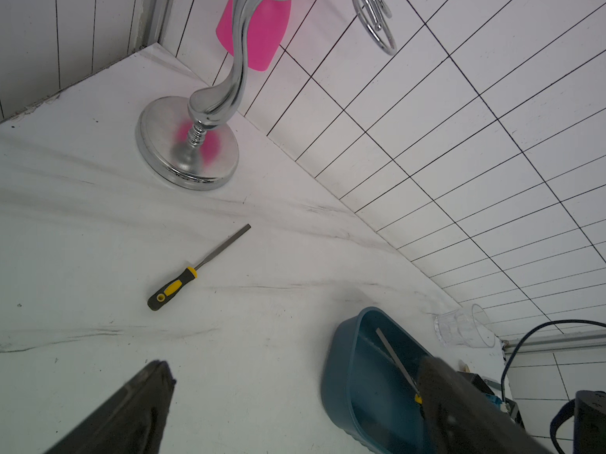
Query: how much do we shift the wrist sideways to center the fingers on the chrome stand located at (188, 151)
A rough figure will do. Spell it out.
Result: left by fourteen centimetres
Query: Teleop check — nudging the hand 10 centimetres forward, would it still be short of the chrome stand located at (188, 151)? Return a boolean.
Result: true
